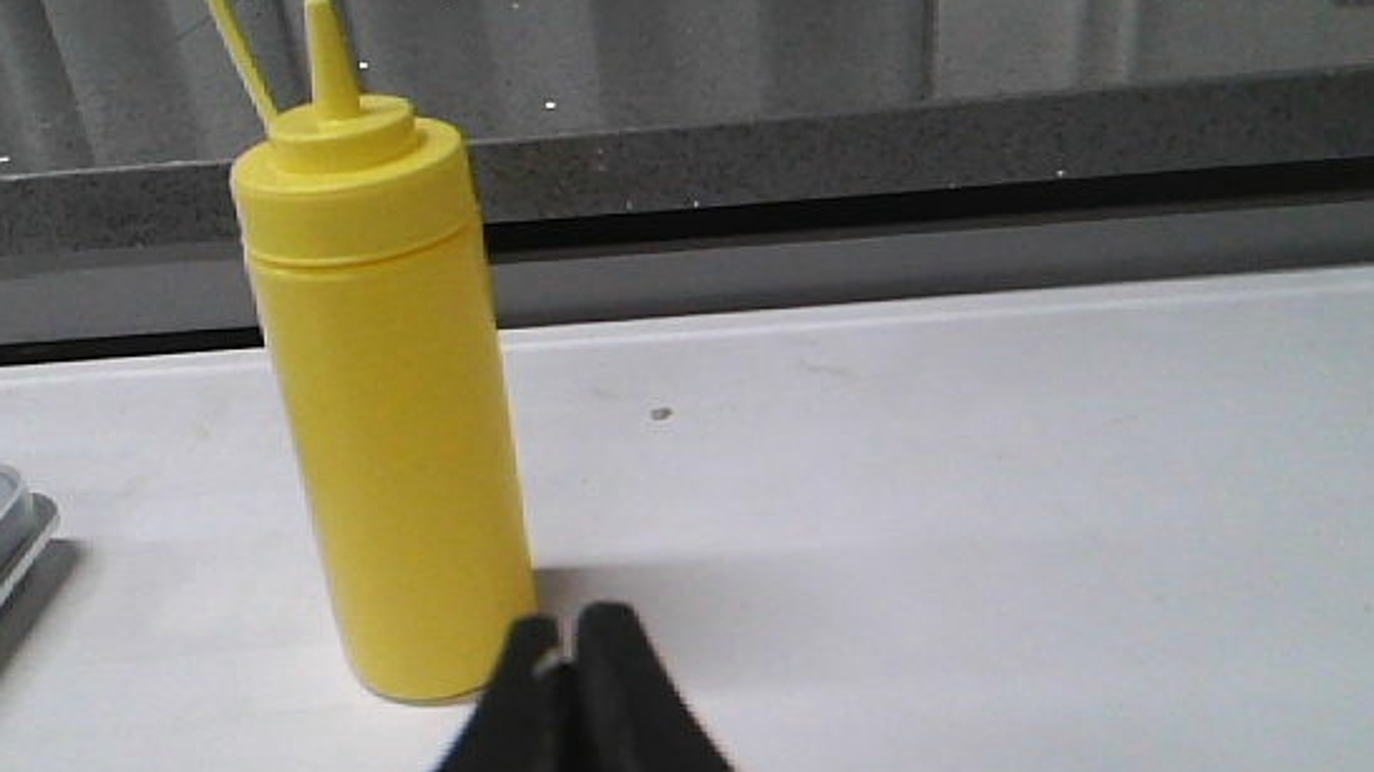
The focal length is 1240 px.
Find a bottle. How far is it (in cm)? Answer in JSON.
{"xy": [358, 207], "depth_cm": 30.0}
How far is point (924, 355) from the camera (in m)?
0.54
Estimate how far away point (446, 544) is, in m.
0.35
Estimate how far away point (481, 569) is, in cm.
36.0
